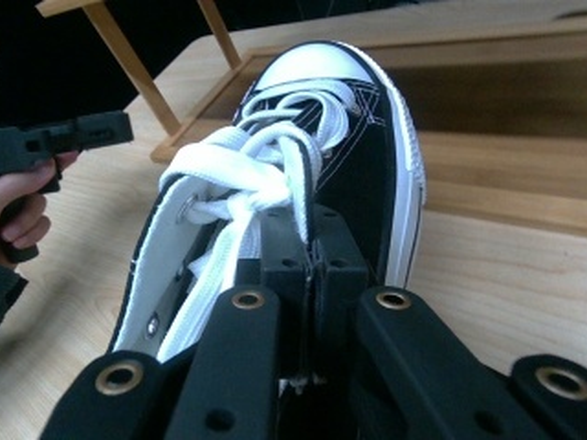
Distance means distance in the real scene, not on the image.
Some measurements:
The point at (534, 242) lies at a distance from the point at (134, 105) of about fifty-six centimetres.
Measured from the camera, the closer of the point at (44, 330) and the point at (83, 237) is the point at (44, 330).
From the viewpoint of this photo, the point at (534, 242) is twenty-five centimetres away.
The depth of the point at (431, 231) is twenty-eight centimetres.
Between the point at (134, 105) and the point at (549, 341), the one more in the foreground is the point at (549, 341).
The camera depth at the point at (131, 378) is six centimetres.
